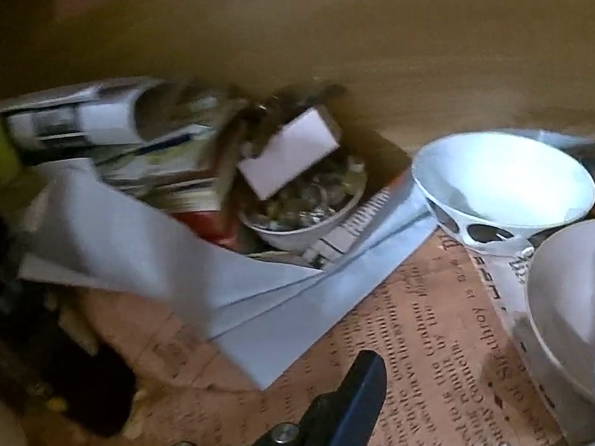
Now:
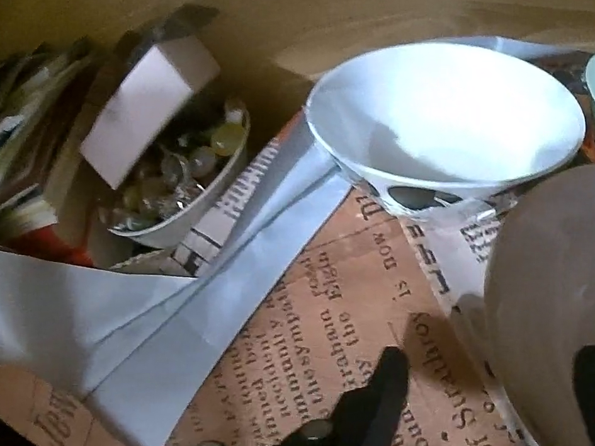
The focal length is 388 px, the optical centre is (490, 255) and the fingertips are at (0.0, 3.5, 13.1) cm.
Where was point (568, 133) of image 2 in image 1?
[584, 199]
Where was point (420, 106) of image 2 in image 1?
[484, 176]
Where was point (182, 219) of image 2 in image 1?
[314, 231]
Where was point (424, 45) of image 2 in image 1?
[489, 134]
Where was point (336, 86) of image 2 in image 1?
[431, 154]
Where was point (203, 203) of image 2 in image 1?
[333, 222]
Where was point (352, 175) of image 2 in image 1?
[441, 215]
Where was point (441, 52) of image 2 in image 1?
[500, 139]
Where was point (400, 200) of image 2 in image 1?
[473, 235]
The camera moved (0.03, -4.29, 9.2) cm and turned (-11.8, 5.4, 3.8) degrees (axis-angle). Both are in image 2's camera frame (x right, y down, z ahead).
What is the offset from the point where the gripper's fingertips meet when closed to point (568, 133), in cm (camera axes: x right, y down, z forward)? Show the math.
Match in image 1: (584, 199)
Lens distortion: small
Corrected for the turn = (584, 199) rotated by (11.8, -5.4, -3.8) degrees = (543, 110)
Parallax in x = 543 - 568 = -25 px
Pixels from centre = 543 - 490 = 53 px
Depth = (focal length × move right - pixels from centre × move ahead) / parallax = (388 × 0.03 - 53 × 9.2) / (-25) = (11.64 - 487.6) / (-25) = -475.96 / (-25) = 19.0 cm
Right of the camera ≈ 4.0 cm
Down from the camera ≈ -6.3 cm
From the fingertips = (right, down, depth) - fingertips = (4.0, -6.3, 19.0) - (0.0, 3.5, 13.1) = (4.0, -9.8, 5.9) cm
Between the fingers? no
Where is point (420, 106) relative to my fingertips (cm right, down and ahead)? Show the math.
Match in image 1: (484, 176)
Lens distortion: too large to triangulate
Estimated depth ≈ 23.4 cm
Right of the camera ≈ -4.5 cm
Down from the camera ≈ -9.6 cm
From the fingertips = (right, down, depth) - fingertips = (-4.5, -9.6, 23.4) - (0.0, 3.5, 13.1) = (-4.5, -13.1, 10.3) cm
Between the fingers? no
